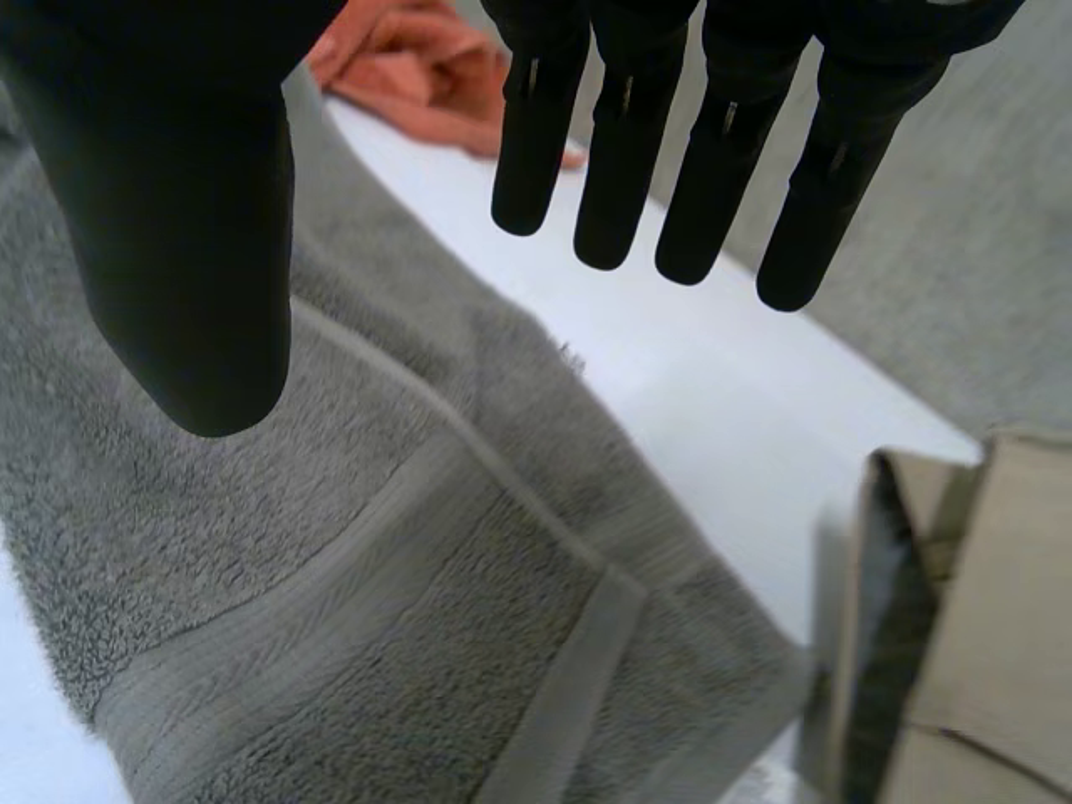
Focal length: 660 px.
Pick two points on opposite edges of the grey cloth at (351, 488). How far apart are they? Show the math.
Actual size ≈ 26.0 cm
Edges: (75, 710), (544, 333)
Size in pixels = √((544 − 75)² + (710 − 333)²) = 602 px
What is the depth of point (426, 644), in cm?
21.3
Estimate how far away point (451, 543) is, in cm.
23.9
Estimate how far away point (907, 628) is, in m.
0.241
